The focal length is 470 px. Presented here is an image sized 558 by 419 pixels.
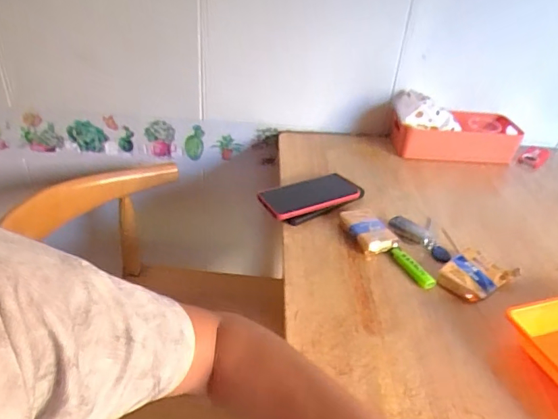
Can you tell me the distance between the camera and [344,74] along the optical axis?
0.767 meters

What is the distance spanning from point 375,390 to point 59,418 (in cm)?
30.9

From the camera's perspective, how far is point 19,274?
9.58 inches

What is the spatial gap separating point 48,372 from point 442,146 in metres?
0.790

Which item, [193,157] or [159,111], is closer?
[159,111]

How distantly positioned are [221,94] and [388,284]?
24.84 inches

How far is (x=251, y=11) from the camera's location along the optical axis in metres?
0.713

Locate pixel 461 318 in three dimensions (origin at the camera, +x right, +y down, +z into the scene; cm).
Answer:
(22.2, 13.3, 57.1)

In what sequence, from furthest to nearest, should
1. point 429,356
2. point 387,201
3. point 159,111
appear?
1. point 159,111
2. point 387,201
3. point 429,356

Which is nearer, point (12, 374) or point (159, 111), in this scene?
point (12, 374)

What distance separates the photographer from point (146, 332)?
330 millimetres

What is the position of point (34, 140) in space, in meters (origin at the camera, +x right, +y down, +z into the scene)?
(-0.469, -0.133, 0.898)

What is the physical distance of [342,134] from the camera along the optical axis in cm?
94.3

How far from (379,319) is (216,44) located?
622mm

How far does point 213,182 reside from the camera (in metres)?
0.968

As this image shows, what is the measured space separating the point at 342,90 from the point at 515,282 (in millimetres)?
418

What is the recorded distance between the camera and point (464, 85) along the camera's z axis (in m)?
0.992

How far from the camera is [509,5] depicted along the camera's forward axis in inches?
29.97

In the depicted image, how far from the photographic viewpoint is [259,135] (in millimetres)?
930

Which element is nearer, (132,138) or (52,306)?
(52,306)

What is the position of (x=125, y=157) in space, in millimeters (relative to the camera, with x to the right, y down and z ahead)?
(-303, -102, 925)

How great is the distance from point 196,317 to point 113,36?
0.578 meters

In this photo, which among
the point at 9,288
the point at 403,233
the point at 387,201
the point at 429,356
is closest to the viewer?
the point at 9,288
